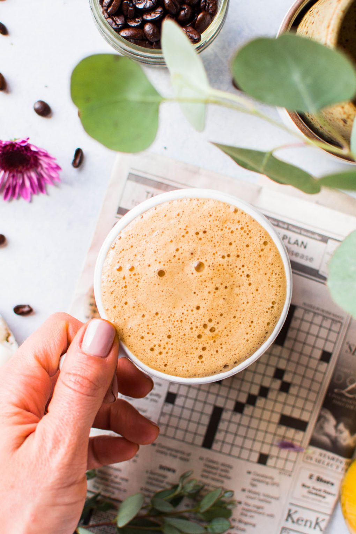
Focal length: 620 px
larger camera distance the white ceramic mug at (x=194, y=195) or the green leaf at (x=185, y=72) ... The white ceramic mug
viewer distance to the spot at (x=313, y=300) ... 14.9 inches
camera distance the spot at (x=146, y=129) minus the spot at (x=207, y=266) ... -3.2 inches
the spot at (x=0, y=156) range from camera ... 14.4 inches
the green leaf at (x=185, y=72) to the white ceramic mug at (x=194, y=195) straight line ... 3.9 inches
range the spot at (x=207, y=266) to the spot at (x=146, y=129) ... 3.9 inches
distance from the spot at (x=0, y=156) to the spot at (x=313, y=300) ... 8.1 inches
